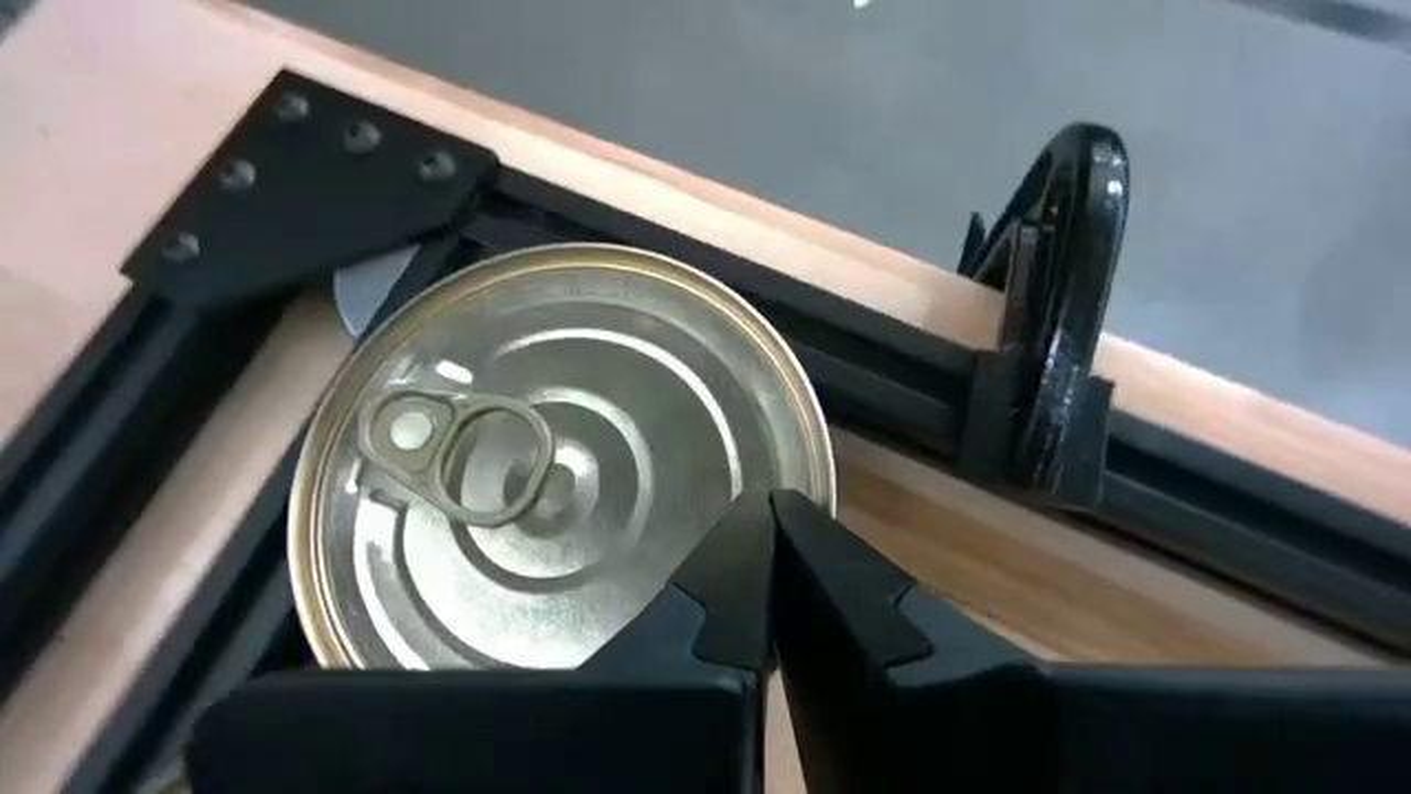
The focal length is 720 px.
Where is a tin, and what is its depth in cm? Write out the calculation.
Location: (576, 398)
Edges: (297, 603), (761, 319)
Span in pixels = √((761 − 297)² + (603 − 319)²) = 544 px
Actual span ≈ 8.7 cm
Depth = focal length × actual span / span in pixels = 720 × 8.7 / 544 = 11.5 cm
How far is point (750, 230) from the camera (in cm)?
15.2
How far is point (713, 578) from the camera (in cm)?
7.5
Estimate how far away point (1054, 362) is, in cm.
12.6
